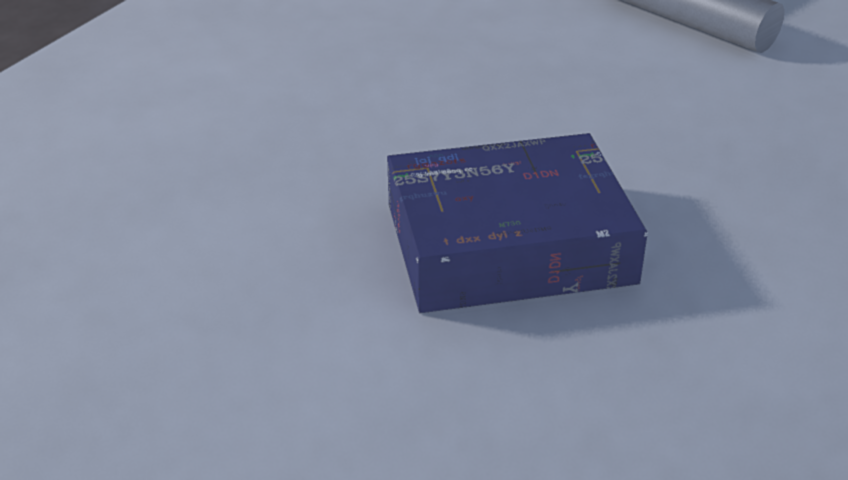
the box seen at 512,222 depth (inches):
16
point 570,41 depth (inches):
23
point 507,200 depth (inches):
16
